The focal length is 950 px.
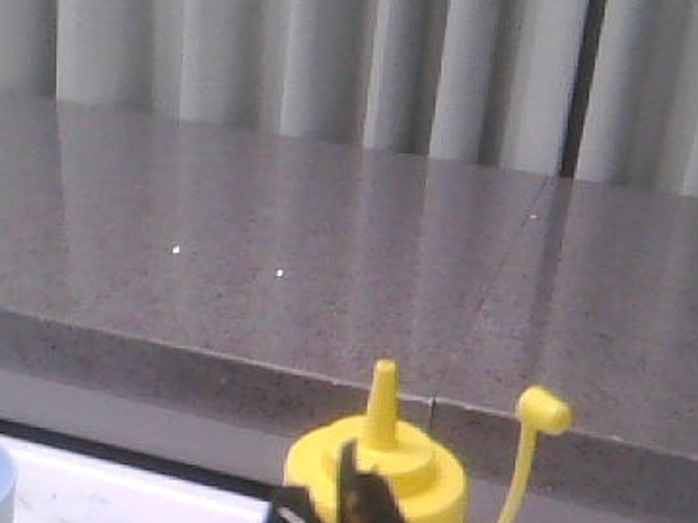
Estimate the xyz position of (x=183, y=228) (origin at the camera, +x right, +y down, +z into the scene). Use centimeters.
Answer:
(-13.4, -2.7, 77.5)

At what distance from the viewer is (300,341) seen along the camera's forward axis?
23.14 inches

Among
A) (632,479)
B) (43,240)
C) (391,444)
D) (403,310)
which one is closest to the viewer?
(391,444)

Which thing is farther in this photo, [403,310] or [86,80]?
[86,80]

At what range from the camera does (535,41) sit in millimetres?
1095

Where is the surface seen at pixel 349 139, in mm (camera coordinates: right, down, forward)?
(0, -156, 1230)

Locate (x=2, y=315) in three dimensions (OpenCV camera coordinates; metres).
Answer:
(-0.216, 0.034, 0.592)

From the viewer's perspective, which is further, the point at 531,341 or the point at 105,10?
the point at 105,10

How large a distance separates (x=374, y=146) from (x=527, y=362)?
0.630 meters

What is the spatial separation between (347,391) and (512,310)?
0.183 meters

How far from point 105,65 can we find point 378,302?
689mm

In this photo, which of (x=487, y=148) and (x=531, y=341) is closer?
(x=531, y=341)

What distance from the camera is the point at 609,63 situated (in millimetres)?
1082

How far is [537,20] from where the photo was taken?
1.088 meters

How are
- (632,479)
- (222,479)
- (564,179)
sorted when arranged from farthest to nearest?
(564,179) > (222,479) > (632,479)

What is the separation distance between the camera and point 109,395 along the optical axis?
0.597 metres

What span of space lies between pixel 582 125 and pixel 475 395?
660 millimetres

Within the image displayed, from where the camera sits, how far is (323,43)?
3.842 feet

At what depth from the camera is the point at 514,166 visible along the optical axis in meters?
1.146

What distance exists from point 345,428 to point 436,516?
0.042m

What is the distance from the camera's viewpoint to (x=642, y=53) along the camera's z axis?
1074mm

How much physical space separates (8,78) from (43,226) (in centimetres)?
55.1

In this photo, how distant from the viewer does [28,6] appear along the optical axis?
1.150 meters
